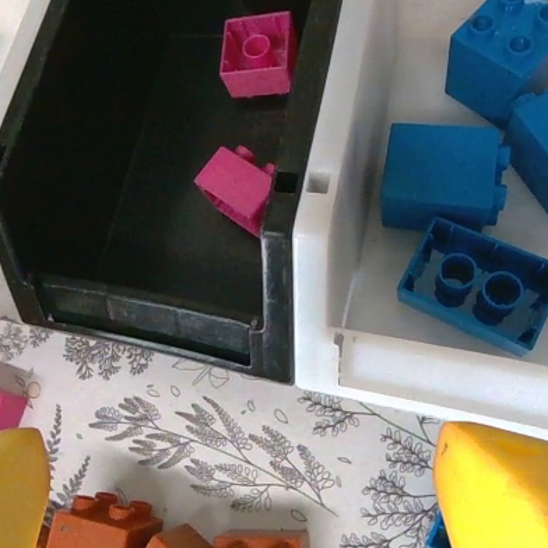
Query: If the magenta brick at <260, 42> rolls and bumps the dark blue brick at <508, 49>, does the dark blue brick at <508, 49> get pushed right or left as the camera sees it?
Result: right
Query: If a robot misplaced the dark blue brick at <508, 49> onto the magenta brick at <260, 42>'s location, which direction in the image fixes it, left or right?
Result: right
